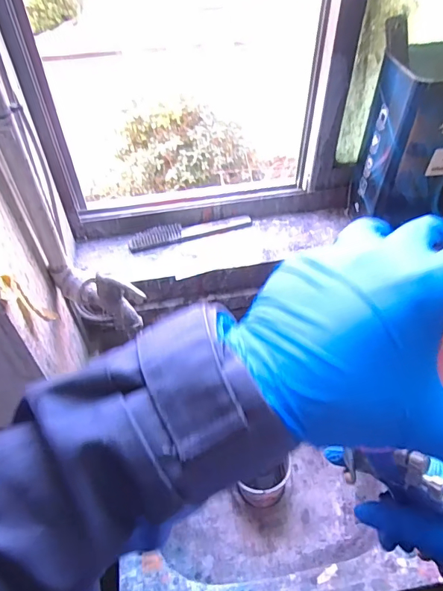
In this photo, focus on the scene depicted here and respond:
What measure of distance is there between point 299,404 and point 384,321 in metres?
0.05

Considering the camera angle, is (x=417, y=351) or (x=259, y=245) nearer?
(x=417, y=351)

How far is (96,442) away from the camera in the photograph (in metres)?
0.16

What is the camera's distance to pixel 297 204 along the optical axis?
73.3cm

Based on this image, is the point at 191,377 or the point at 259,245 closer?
the point at 191,377

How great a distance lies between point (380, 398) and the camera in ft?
0.57

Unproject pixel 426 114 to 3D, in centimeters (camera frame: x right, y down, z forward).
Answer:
(25.2, -22.2, 53.6)

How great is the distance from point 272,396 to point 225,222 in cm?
57.1

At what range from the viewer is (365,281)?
185 mm

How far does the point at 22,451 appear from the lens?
0.623 feet

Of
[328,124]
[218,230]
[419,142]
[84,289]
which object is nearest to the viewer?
[84,289]

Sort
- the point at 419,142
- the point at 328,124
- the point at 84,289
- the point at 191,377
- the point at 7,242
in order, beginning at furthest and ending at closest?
the point at 328,124, the point at 419,142, the point at 84,289, the point at 7,242, the point at 191,377

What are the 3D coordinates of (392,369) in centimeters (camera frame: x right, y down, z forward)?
(6.8, 2.9, 17.5)

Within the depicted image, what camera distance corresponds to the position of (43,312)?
43.9 cm

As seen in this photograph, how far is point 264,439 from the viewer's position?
6.76 inches

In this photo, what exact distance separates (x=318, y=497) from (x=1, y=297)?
61.1 cm

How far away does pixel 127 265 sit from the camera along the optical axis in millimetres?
661

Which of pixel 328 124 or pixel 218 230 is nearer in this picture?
pixel 328 124

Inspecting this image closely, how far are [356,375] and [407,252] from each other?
0.07 metres

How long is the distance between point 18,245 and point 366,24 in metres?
0.51

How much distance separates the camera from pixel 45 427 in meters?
0.18

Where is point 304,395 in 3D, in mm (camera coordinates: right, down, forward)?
(33, 39, 171)

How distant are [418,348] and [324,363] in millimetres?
41
